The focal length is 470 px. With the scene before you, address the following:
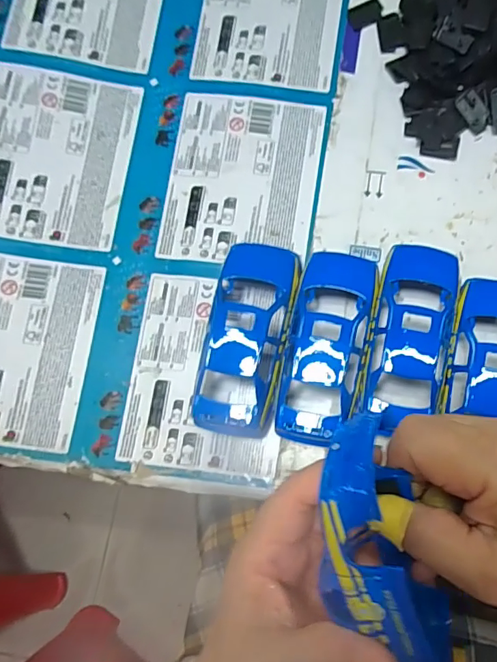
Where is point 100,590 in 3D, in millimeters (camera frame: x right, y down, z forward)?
(-300, 559, 1017)

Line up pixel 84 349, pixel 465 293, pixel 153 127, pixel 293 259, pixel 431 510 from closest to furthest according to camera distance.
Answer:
pixel 431 510 → pixel 465 293 → pixel 293 259 → pixel 84 349 → pixel 153 127

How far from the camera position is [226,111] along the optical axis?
388 millimetres

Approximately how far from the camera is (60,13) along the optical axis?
0.429 m

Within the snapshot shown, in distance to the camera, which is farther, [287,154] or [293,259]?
[287,154]

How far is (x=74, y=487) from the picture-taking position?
104.9 cm

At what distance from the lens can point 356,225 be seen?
13.47 inches

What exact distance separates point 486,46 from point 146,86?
0.834 ft

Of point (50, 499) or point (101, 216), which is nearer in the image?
point (101, 216)

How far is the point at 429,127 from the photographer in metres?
0.337

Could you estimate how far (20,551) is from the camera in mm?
1057

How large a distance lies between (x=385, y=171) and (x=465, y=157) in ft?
0.198

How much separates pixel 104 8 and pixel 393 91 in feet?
0.772

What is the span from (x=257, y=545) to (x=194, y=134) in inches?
12.17

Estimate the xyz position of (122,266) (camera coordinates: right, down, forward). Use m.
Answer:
(-0.084, -0.042, 0.372)

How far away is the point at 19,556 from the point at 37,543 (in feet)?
0.165

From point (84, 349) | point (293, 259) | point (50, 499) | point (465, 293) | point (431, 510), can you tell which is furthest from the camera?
point (50, 499)

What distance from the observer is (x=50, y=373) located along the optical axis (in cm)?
36.0

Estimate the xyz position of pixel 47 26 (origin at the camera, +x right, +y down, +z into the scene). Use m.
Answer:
(-0.143, -0.225, 0.427)

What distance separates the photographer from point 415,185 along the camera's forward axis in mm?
340

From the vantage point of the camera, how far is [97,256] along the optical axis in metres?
0.378

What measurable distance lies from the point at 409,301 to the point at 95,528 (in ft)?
3.113
